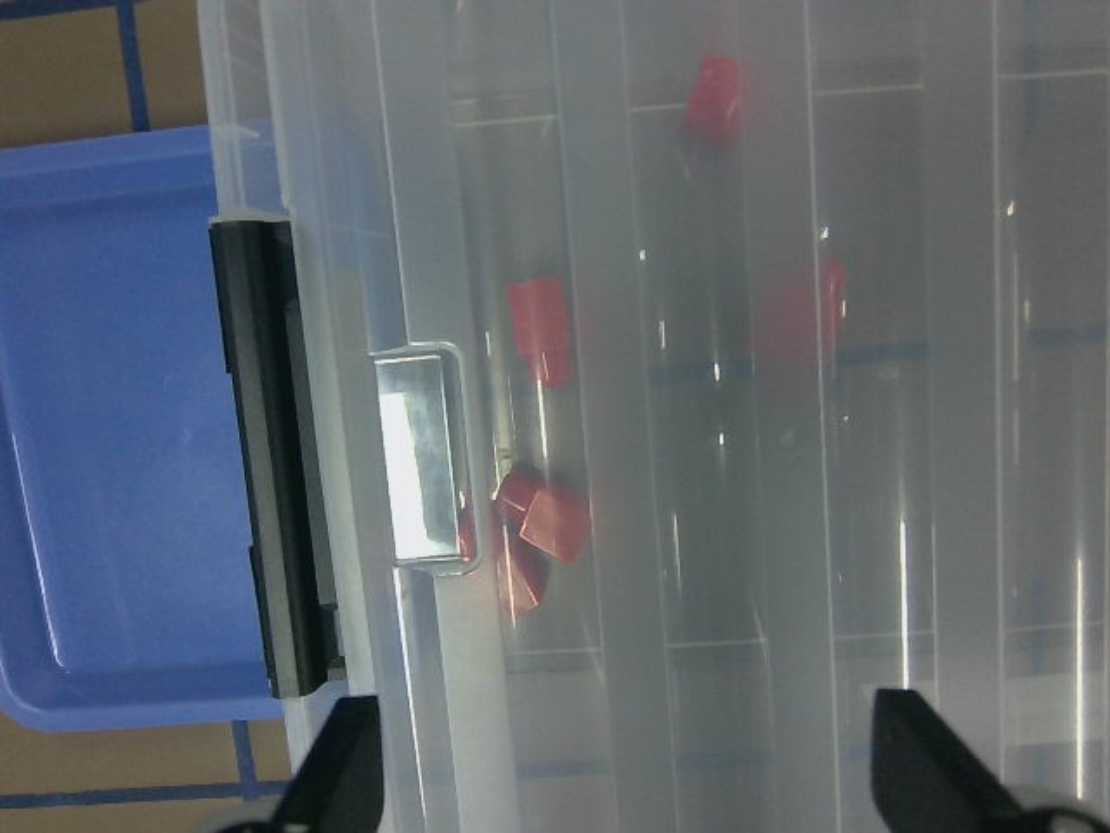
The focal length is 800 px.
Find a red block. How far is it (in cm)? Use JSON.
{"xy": [538, 304], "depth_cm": 44.3}
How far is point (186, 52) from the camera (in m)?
0.435
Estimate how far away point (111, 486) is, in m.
0.472
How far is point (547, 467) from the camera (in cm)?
45.2
